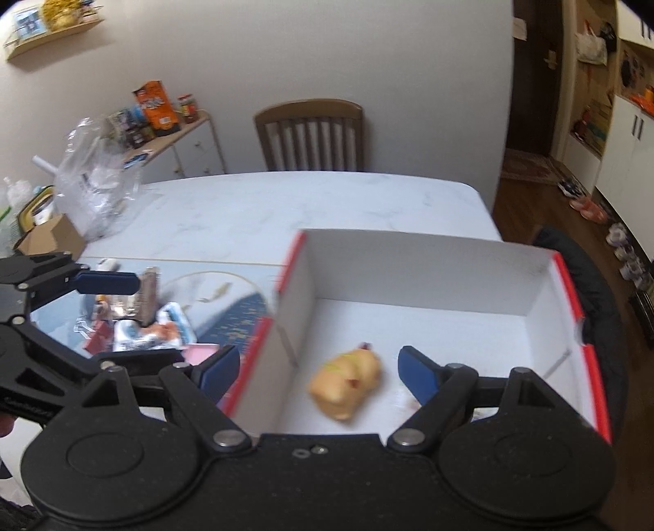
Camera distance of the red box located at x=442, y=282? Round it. 12 in
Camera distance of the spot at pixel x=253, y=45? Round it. 36 in
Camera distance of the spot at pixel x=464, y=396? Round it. 3 in
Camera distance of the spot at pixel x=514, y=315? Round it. 13 in
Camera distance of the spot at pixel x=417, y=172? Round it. 48 in
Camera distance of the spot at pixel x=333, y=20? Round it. 32 in
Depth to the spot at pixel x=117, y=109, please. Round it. 38 in
